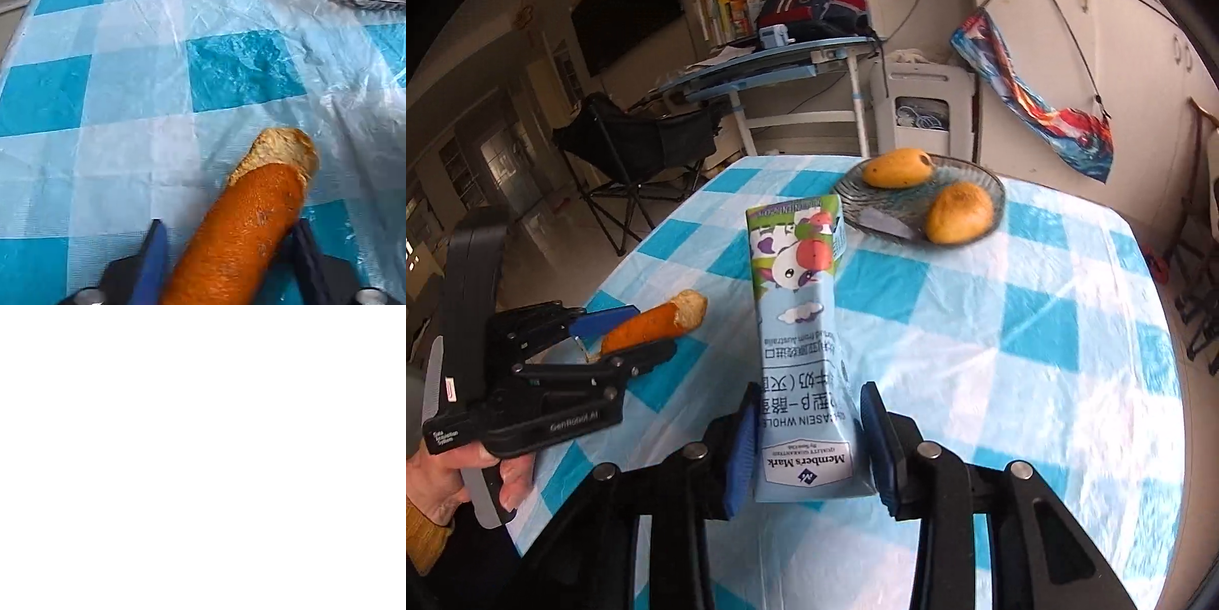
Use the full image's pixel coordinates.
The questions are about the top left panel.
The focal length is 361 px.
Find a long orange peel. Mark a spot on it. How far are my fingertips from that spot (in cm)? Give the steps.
Where the fingertips would meet: pixel (225, 232), depth ≈ 13.1 cm
Long orange peel: pixel (238, 262), depth ≈ 10.3 cm
Forward = object depth − fingertip depth = 10.3 − 13.1 = -2.8 cm
Right of the fingertips ≈ 0.4 cm
Down from the fingertips ≈ 0.2 cm
Distance = √(forward² + right² + down²) = √((-2.8)² + 0.4² + 0.2²) = 2.8 cm
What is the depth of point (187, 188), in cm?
13.8
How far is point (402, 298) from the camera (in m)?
0.107
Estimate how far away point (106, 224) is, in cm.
12.9
